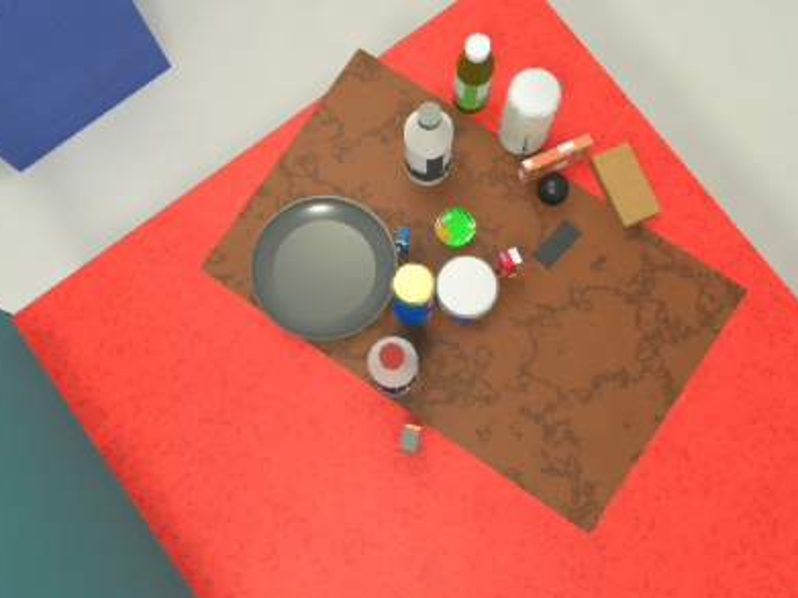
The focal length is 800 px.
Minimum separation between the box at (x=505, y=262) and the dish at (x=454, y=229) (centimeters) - 5cm
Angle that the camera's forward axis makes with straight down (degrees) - 13°
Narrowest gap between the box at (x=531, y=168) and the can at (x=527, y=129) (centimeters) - 2cm
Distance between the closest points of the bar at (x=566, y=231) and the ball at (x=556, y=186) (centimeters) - 2cm
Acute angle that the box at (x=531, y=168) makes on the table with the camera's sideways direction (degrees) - 24°
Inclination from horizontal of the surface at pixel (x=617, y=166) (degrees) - 0°
